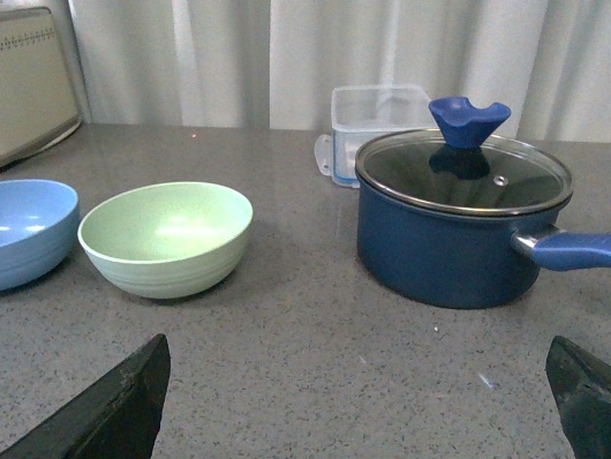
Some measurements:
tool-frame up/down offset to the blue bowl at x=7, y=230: down 12.8 centimetres
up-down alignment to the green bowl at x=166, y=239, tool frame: down 13.5 centimetres
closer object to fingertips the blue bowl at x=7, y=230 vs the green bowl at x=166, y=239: the green bowl
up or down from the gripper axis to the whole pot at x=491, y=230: down
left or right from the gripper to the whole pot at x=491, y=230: right
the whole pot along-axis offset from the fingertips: 19.5 centimetres
